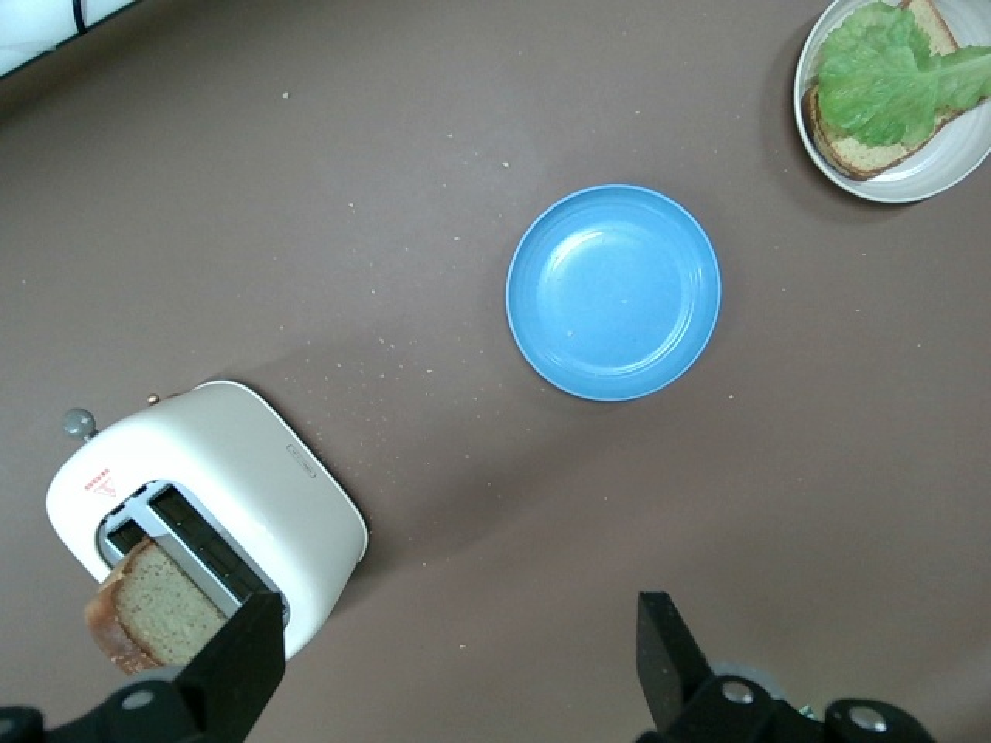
To be placed on the green lettuce leaf, does the blue plate at (613, 271) have to go down or up in the frame?
up

Is the blue plate at (613, 271) less wide than 110 millimetres? Reply YES or NO.
NO.

If the blue plate at (613, 271) were picked up and set down at the toaster, which way would it have moved across the image: left or right?
left

Toward the green lettuce leaf: must the toaster shift left or right in the frame?
right

To place the toaster at the blue plate at (613, 271), would a person move it down or up in the picture?
up

